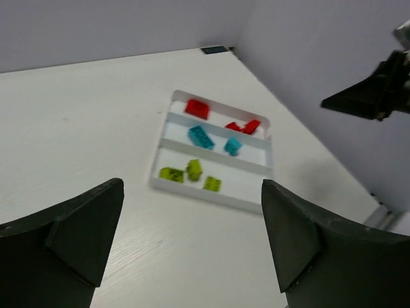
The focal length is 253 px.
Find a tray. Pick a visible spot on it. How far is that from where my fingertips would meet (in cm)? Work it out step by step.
Where the fingertips would meet: pixel (191, 184), depth ≈ 14.9 cm
Tray: pixel (211, 195), depth ≈ 49.1 cm
Ahead = object depth − fingertip depth = 49.1 − 14.9 = 34.2 cm
Right of the fingertips ≈ 2.8 cm
Down from the fingertips ≈ 5.9 cm
Straight-line distance = √(ahead² + right² + down²) = √(34.2² + 2.8² + 5.9²) = 34.8 cm
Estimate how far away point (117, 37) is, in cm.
63.9
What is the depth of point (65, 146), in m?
0.488
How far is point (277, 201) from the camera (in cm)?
12.2
